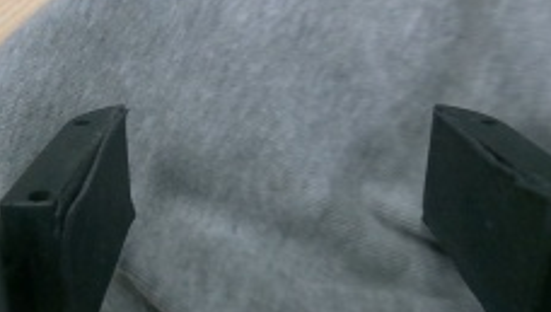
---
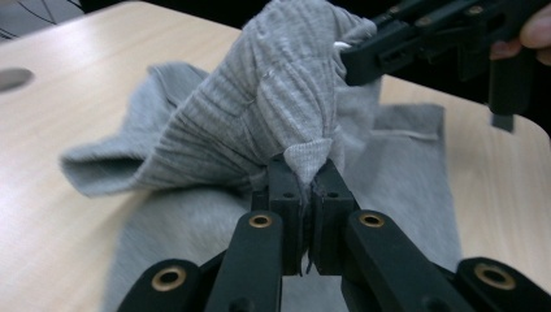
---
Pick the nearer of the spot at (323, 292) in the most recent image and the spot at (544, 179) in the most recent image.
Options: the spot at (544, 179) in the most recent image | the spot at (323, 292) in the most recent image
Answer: the spot at (323, 292) in the most recent image
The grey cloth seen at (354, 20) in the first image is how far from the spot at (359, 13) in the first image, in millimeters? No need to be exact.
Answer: 4mm
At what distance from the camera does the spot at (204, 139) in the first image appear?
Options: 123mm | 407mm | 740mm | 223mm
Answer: 123mm
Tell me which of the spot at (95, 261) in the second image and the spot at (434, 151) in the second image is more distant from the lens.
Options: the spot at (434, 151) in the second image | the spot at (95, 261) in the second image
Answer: the spot at (434, 151) in the second image
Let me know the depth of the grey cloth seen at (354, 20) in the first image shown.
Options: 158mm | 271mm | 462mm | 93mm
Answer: 158mm
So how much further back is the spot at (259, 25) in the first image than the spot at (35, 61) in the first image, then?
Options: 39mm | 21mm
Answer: 39mm
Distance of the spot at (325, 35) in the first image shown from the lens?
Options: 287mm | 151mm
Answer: 151mm
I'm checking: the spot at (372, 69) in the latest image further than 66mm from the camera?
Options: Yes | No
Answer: Yes
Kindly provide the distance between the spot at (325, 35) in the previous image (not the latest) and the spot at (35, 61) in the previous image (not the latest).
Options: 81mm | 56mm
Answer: 81mm
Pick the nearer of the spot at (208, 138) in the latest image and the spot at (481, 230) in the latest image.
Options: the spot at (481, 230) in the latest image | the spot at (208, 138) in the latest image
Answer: the spot at (208, 138) in the latest image
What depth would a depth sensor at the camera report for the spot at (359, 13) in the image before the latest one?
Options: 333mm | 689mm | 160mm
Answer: 160mm
